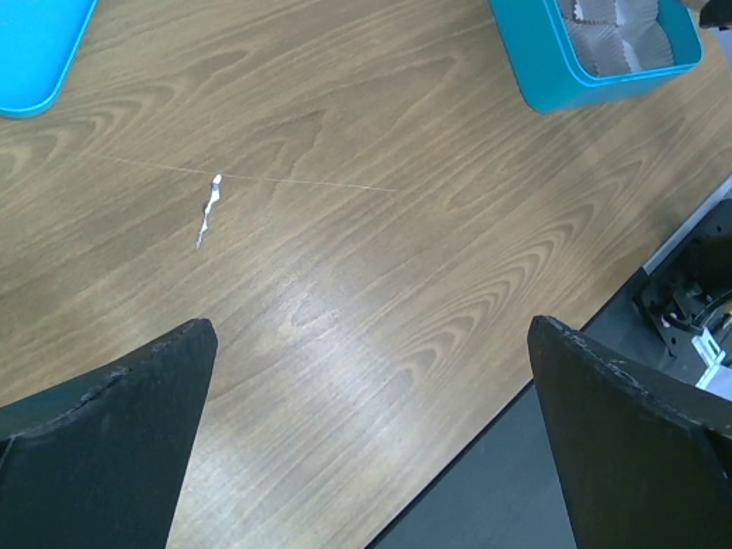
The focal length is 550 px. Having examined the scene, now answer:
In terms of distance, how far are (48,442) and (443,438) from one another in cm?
32.5

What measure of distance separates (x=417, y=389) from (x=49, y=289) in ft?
0.745

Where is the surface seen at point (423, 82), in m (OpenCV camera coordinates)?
(0.044, -0.148, 0.417)

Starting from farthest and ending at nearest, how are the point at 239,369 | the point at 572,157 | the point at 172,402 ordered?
the point at 572,157 → the point at 239,369 → the point at 172,402

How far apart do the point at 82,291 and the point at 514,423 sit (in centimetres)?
29.7

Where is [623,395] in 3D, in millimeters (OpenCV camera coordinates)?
(44, 21, 93)

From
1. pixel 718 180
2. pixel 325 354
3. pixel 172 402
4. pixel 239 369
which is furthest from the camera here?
pixel 718 180

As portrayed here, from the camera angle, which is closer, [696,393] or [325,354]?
[696,393]

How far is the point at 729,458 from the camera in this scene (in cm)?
6.6

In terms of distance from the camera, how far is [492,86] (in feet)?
1.469

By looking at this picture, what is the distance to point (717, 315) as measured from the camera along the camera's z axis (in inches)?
20.29

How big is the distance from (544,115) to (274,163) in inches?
9.91

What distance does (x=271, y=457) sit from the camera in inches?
12.65

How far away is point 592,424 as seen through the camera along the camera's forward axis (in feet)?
0.352

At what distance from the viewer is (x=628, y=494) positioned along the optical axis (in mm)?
92

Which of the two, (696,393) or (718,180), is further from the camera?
(718,180)

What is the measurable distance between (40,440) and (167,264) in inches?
9.86

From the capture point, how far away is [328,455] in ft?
1.102

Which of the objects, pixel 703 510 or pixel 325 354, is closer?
pixel 703 510

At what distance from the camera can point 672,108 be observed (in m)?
0.555

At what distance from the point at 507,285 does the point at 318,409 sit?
176mm

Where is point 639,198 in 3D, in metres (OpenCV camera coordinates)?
(0.257, -0.071, 0.507)

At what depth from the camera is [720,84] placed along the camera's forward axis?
605mm
